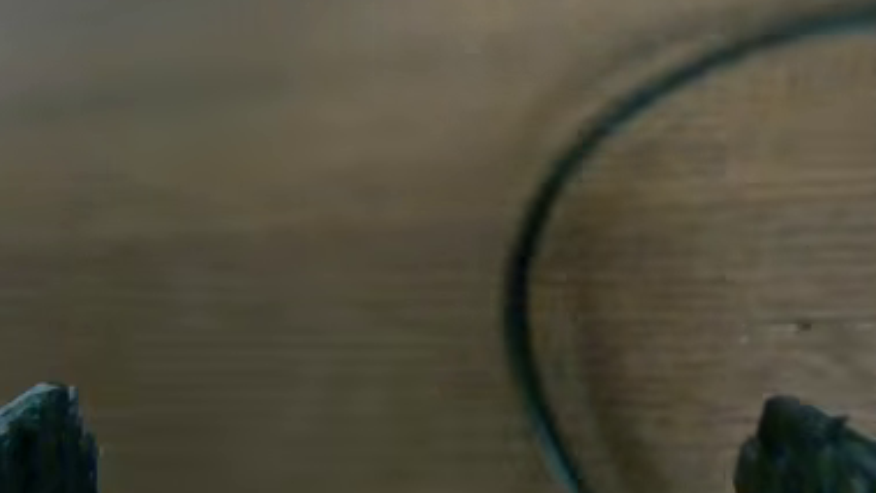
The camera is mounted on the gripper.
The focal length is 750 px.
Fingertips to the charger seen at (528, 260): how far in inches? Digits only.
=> 2.6
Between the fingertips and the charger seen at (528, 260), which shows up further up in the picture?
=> the charger seen at (528, 260)
